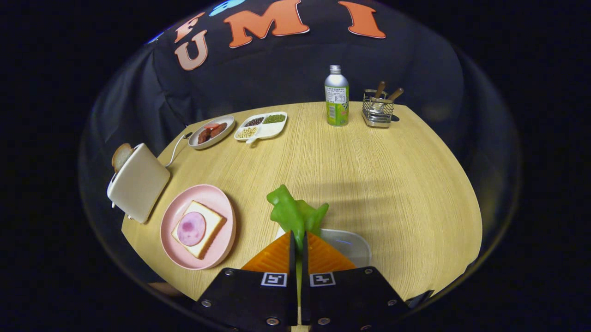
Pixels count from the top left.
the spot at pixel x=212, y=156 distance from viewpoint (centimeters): 39.9
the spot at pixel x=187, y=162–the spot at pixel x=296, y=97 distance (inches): 21.5
